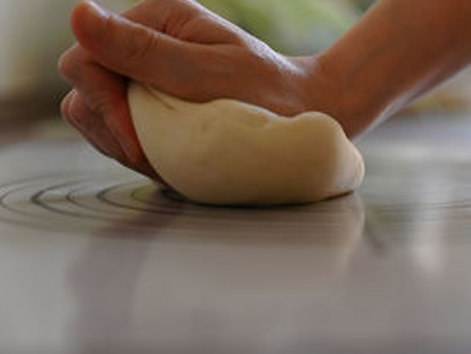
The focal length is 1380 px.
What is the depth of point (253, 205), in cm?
73.7
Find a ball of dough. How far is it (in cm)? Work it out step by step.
Location: (243, 150)
Edge pixels: (134, 128), (361, 174)
Span in pixels = sqrt((361 - 134)**2 + (174 - 128)**2) = 232 px
Actual span ~ 12.1 cm
Depth = focal length * actual span / span in pixels = 1380 * 12.1 / 232 = 72.0 cm
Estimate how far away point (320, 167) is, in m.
0.73
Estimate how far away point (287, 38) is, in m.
1.55
